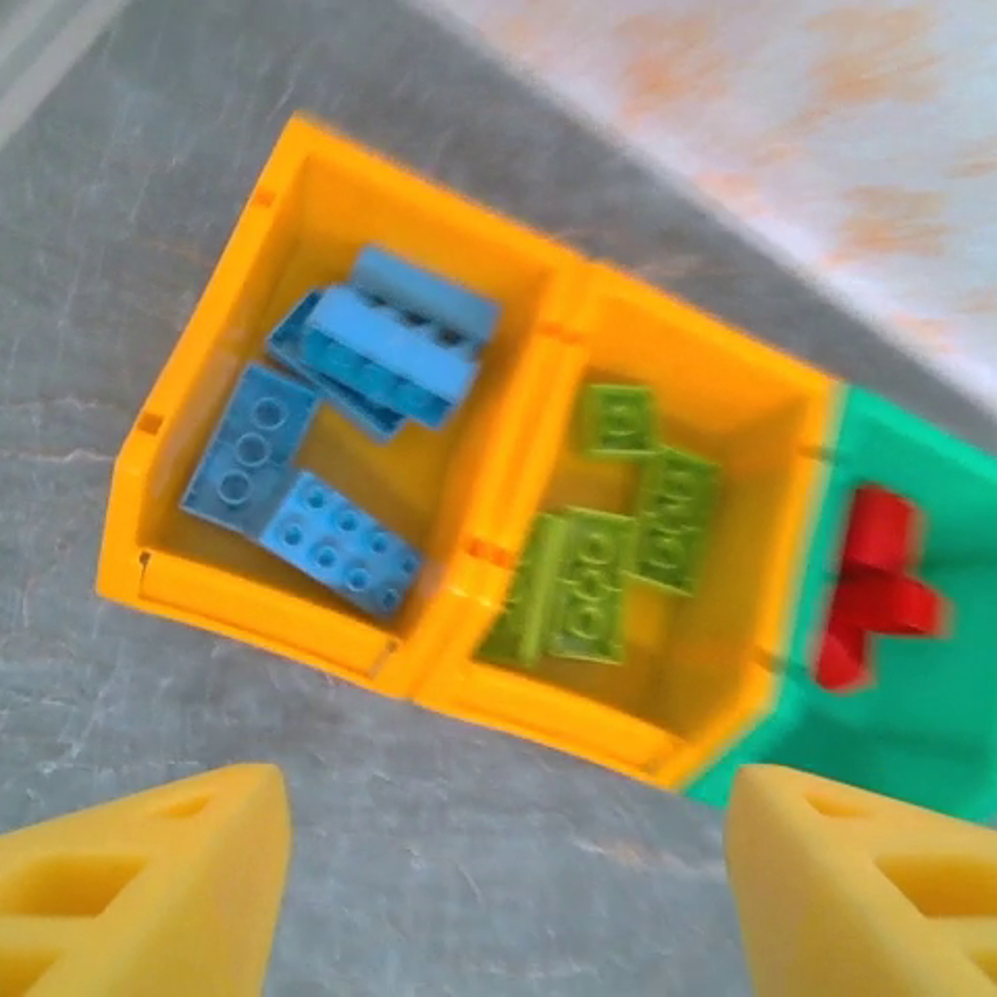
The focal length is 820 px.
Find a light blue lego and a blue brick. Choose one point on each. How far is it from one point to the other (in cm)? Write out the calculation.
Light blue lego: pixel (319, 529), depth ≈ 30.8 cm
Blue brick: pixel (240, 481), depth ≈ 31.5 cm
Difference in the image plane ≈ 3.7 cm
Depth difference = 31.5 - 30.8 = 0.7 cm
Straight-line distance = sqrt(difference in the image plane^2 + depth difference^2) = sqrt(3.7^2 + 0.7^2) = 3.8 cm
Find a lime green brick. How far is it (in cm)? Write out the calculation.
Location: (679, 481)
Edges: (656, 583), (688, 452)
Span in the image = sqrt((688 - 656)^2 + (583 - 452)^2) = 135 px
True span ≈ 6.2 cm
Depth = focal length * true span / span in the image = 820 * 6.2 / 135 = 37.7 cm
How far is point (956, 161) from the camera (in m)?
0.373
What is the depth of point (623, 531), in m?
0.361
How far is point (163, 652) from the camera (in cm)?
32.1
